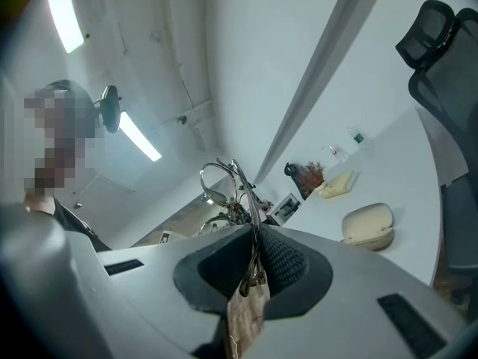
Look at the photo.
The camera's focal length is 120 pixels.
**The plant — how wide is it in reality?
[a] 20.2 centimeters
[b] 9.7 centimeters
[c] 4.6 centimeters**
a

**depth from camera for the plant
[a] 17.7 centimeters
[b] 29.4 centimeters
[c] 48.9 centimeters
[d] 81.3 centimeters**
d

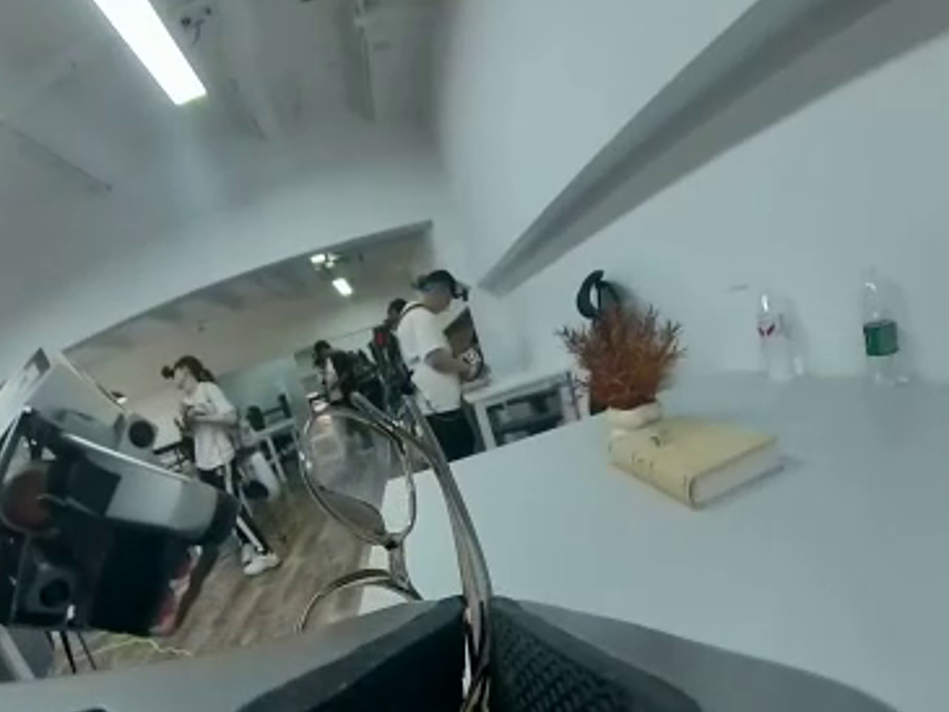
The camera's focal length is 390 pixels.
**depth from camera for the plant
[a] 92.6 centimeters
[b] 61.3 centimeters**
b

